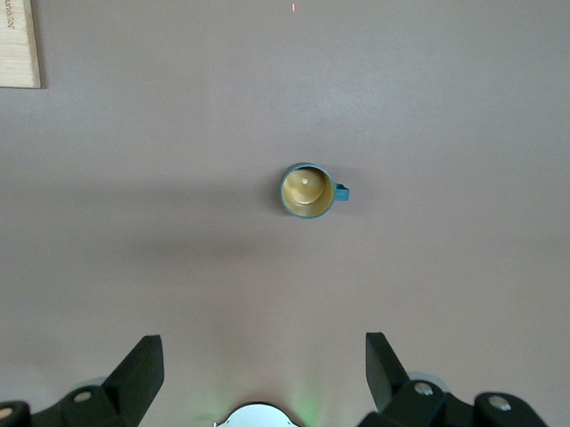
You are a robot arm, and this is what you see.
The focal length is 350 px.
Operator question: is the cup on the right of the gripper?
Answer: Yes
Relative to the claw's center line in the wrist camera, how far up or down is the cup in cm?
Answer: up 5.1
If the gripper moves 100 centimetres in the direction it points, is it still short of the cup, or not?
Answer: No
